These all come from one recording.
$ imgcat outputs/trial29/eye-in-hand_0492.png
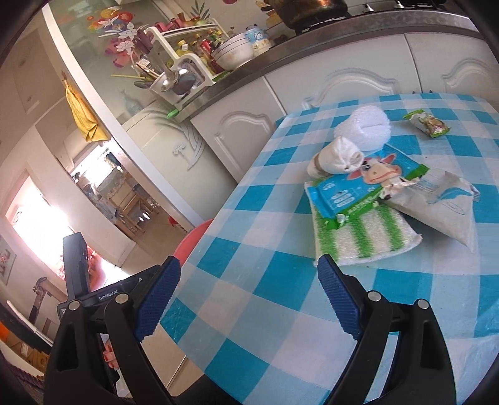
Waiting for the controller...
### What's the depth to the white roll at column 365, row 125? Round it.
approximately 20 centimeters

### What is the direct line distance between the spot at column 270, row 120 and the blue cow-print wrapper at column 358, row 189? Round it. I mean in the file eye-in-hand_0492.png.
approximately 49 centimeters

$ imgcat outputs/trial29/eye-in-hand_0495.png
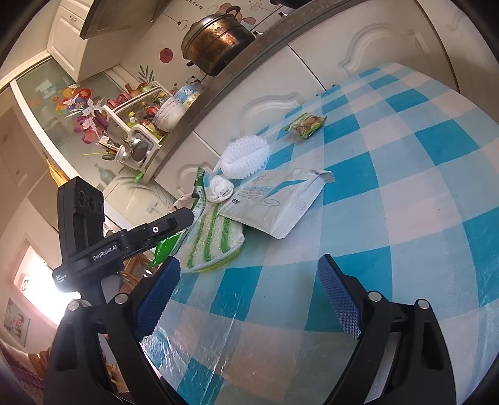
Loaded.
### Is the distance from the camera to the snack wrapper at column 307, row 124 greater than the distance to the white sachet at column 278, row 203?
yes

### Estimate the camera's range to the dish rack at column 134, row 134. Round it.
approximately 67 centimeters

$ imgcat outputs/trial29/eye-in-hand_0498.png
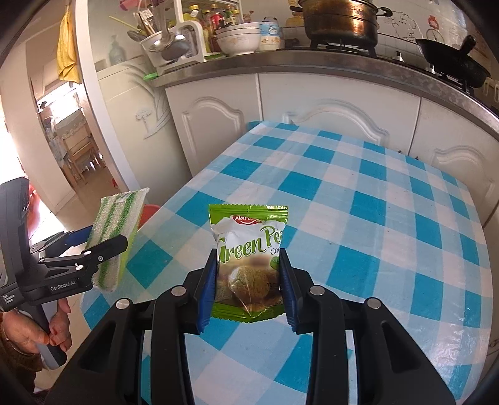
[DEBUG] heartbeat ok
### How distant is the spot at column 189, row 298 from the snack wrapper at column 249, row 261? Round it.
approximately 4 centimeters

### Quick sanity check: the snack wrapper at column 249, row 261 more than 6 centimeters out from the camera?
yes

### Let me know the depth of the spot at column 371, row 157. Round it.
approximately 34 centimeters

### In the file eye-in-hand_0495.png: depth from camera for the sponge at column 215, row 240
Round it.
approximately 22 centimeters

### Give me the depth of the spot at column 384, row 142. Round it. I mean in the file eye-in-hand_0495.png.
approximately 16 centimeters

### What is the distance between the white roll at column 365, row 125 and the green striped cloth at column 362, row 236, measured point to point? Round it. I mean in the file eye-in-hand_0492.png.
approximately 16 centimeters

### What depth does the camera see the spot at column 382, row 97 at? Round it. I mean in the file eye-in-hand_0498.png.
approximately 30 centimeters

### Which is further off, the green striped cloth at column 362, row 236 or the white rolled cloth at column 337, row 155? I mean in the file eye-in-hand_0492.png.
the white rolled cloth

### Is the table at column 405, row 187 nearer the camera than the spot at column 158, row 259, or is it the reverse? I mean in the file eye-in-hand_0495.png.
the table at column 405, row 187

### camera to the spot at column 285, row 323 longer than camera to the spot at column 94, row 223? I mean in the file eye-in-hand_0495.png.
no

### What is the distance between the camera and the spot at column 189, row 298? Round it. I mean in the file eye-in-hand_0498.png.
approximately 7 centimeters

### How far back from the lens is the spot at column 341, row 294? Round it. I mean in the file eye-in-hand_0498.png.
approximately 17 centimeters

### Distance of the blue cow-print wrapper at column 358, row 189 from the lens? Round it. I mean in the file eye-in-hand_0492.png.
approximately 16 centimeters

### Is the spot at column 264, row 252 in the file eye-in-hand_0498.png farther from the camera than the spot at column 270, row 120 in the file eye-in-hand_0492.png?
no

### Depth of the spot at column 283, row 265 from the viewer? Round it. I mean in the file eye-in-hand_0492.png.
approximately 19 centimeters

